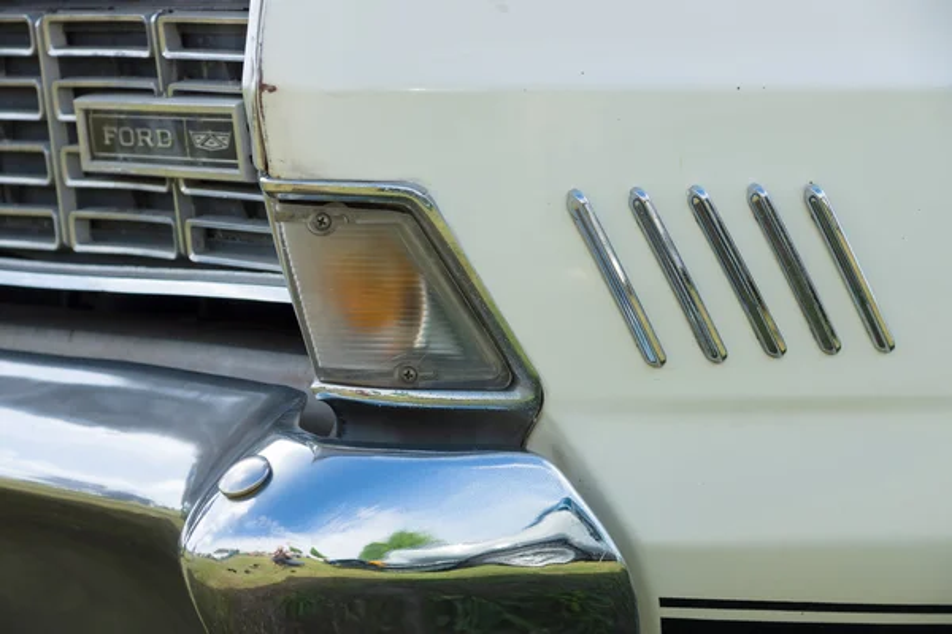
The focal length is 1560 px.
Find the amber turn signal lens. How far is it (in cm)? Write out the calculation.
Location: (381, 303)
Edges: (276, 211), (494, 389)
Size in pixels = √((494 − 276)² + (389 − 211)²) = 281 px
Actual size ≈ 16.7 cm
Depth = focal length × actual size ÷ size in pixels = 1560 × 16.7 ÷ 281 = 92.7 cm
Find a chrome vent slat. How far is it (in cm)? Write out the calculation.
Location: (678, 274)
Edges: (633, 189), (721, 362)
Size in pixels = √((721 − 633)² + (362 − 189)²) = 194 px
Actual size ≈ 11.0 cm
Depth = focal length × actual size ÷ size in pixels = 1560 × 11.0 ÷ 194 = 88.5 cm
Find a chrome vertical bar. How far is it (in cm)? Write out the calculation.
Location: (616, 278)
Edges: (571, 190), (659, 366)
Size in pixels = √((659 − 571)² + (366 − 190)²) = 197 px
Actual size ≈ 11.2 cm
Depth = focal length × actual size ÷ size in pixels = 1560 × 11.2 ÷ 197 = 88.7 cm
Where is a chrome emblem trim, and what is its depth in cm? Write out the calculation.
Location: (165, 137)
Edges: (78, 129), (249, 145)
Size in pixels = √((249 − 78)² + (145 − 129)²) = 172 px
Actual size ≈ 12.7 cm
Depth = focal length × actual size ÷ size in pixels = 1560 × 12.7 ÷ 172 = 115.2 cm
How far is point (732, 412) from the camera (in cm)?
90.7
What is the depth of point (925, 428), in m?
0.897
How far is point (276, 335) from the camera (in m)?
1.159
